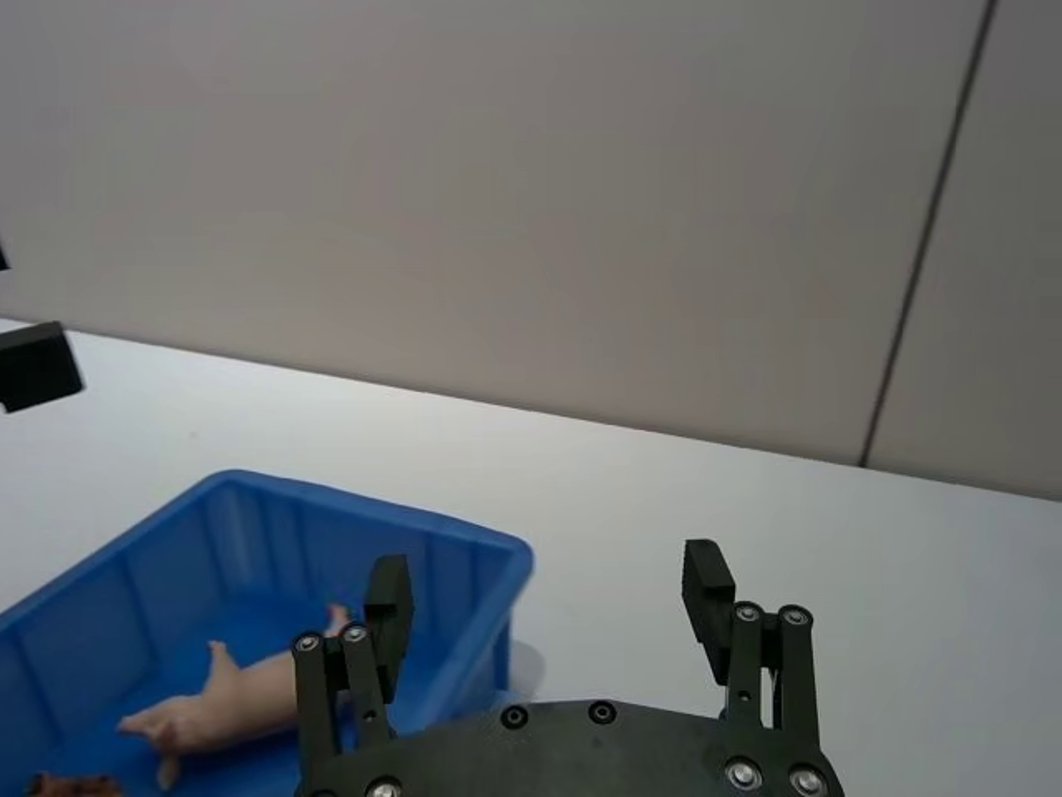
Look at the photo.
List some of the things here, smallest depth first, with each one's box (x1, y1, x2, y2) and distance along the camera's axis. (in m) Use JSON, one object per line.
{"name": "brown toy animal", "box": [118, 604, 348, 790], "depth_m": 0.268}
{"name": "blue plastic bin", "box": [0, 472, 533, 797], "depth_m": 0.357}

